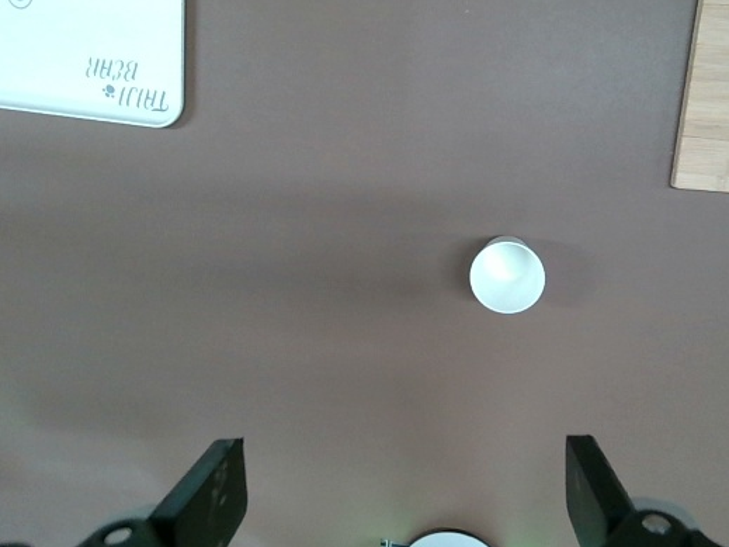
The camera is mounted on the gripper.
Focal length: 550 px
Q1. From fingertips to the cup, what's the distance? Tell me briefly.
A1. 44.7 cm, roughly.

